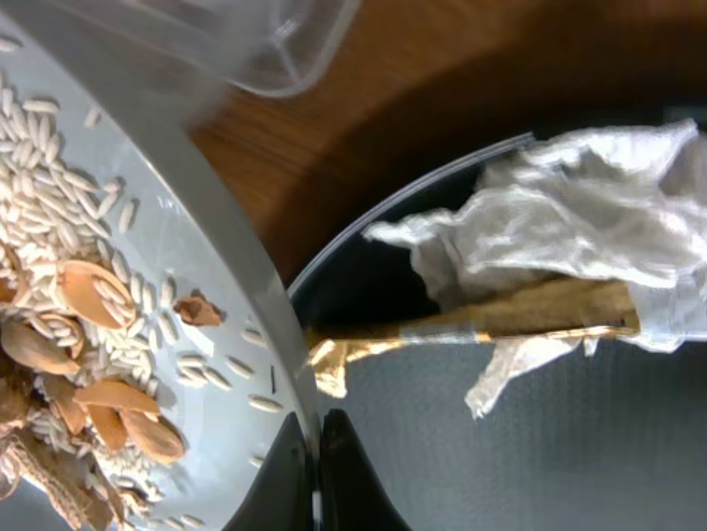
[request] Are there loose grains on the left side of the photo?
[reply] Yes, many pale grains.
[request] what is distance of pixel (340, 317) to the camera
Use inches.
[reply] 9.0
[request] How far is the gold-foil strip at (483, 319) from me, looking through this camera, in inches?
[reply] 7.7
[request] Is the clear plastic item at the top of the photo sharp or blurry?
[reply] Somewhat blurry.
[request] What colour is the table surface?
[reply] The table surface is brown.
